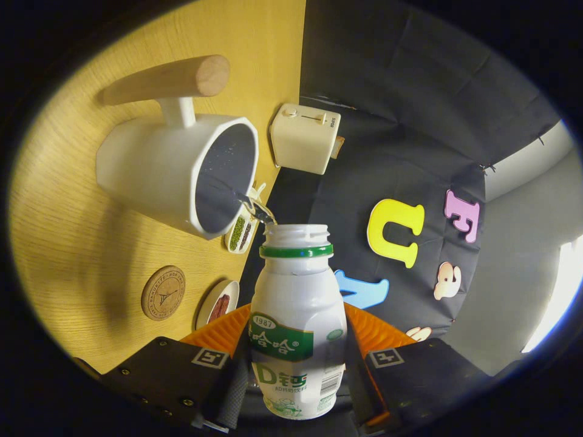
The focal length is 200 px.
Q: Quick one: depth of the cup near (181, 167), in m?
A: Around 0.074 meters
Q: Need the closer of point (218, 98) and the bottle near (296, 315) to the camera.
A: The bottle near (296, 315)
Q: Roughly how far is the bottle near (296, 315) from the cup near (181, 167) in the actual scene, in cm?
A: Around 9.3 centimeters
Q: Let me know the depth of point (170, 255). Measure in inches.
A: Around 8.1 inches
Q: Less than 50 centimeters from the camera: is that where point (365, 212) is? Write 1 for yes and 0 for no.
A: 0
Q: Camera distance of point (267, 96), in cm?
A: Around 32.8 centimeters
